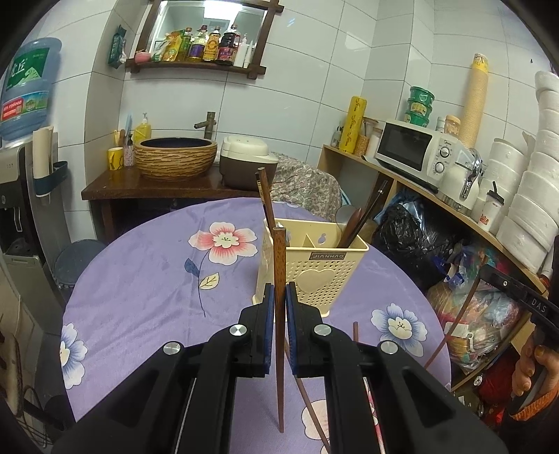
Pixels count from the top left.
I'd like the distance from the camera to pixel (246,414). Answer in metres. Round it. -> Depth: 0.19 meters.
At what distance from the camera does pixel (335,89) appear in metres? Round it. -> Maybe 1.12 meters.
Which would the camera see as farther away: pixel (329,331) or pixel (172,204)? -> It would be pixel (172,204).
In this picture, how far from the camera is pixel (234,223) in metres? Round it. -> Close to 0.56 meters.
